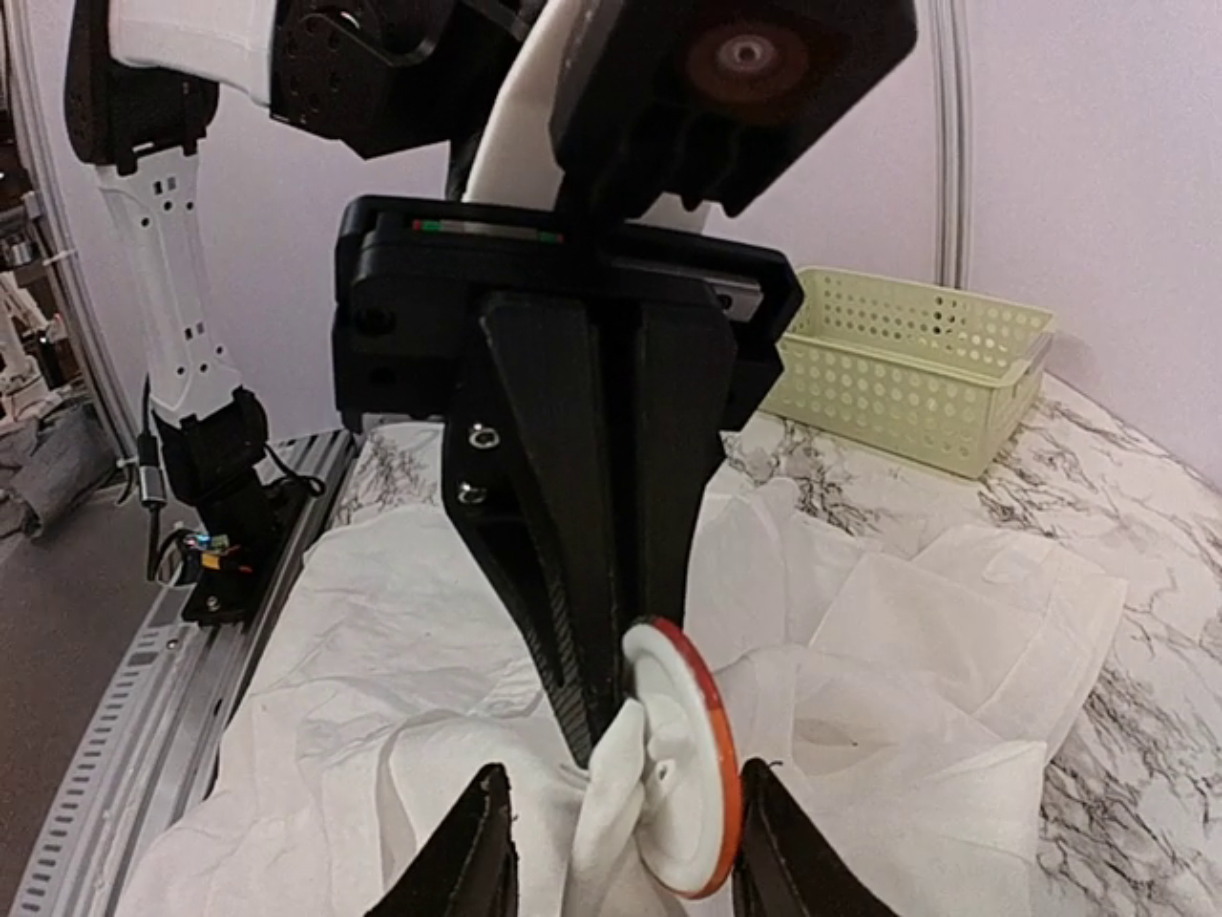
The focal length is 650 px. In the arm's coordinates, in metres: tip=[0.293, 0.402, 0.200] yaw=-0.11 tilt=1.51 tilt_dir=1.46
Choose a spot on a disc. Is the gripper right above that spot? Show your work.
Disc: pixel (690, 831)
Where the gripper would land: (621, 791)
Error right in the picture ≈ 0.011 m
Error up in the picture ≈ -0.014 m
Picture right, in the arm's axes = (cos(yaw), sin(yaw)) = (cos(-0.11), sin(-0.11)) = (0.994, -0.110)
Picture up, in the arm's axes = (-sin(yaw), cos(yaw)) = (0.110, 0.994)
Move = error right · picture right + error up · picture up = 0.011 · (0.994, -0.110) + (-0.014) · (0.110, 0.994) = (0.009, -0.015) m
Target = tip + move = (0.293, 0.402) + (0.009, -0.015) = (0.302, 0.387) m
Distance to move = √(0.009² + (-0.015)²) = 0.017 m
Lined up (within 0.02 m)? 0.017 < 0.02, so yes
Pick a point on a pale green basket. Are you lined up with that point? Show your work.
Pale green basket: pixel (919, 371)
Where the gripper would land: (621, 791)
Error right in the picture ≈ 0.211 m
Error up in the picture ≈ 0.346 m
Picture right, in the arm's axes = (cos(yaw), sin(yaw)) = (cos(-0.11), sin(-0.11)) = (0.994, -0.110)
Picture up, in the arm's axes = (-sin(yaw), cos(yaw)) = (0.110, 0.994)
Move = error right · picture right + error up · picture up = 0.211 · (0.994, -0.110) + 0.346 · (0.110, 0.994) = (0.248, 0.321) m
Target = tip + move = (0.293, 0.402) + (0.248, 0.321) = (0.541, 0.723) m
Distance to move = √(0.248² + 0.321²) = 0.406 m
Lined up (within 0.02 m)? 0.406 ≥ 0.02, so no
